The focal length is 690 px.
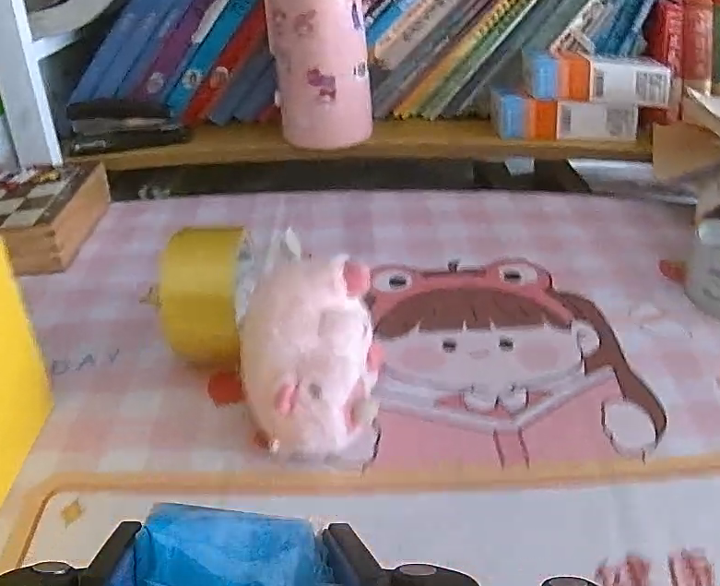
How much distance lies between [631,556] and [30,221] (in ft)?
1.598

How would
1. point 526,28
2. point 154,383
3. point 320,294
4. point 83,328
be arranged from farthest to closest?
point 526,28
point 83,328
point 154,383
point 320,294

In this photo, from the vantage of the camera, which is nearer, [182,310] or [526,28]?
[182,310]

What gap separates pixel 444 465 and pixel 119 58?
541mm

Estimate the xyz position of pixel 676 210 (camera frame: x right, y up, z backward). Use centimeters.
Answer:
(30.0, 8.3, -60.0)

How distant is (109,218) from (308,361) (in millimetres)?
363

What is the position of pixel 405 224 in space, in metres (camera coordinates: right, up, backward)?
(0.038, 0.057, -0.572)

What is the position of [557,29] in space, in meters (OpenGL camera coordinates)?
(0.203, 0.263, -0.634)

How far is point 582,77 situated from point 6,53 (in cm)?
53.9

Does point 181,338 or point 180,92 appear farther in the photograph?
point 180,92

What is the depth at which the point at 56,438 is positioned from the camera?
35.9 cm

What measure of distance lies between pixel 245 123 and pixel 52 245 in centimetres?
26.1

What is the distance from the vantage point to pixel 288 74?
23.50 inches

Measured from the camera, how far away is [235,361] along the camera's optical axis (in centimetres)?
39.3

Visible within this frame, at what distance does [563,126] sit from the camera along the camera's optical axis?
0.634 metres

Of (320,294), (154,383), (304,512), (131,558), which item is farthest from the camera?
(154,383)

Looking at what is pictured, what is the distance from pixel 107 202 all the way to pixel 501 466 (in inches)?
18.31

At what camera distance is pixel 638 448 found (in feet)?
1.140

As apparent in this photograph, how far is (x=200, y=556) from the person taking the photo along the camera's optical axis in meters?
0.111

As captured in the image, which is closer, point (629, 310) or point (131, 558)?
point (131, 558)

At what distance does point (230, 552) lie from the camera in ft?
0.370

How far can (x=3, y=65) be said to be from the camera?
568 millimetres

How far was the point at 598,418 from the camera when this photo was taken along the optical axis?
14.55 inches
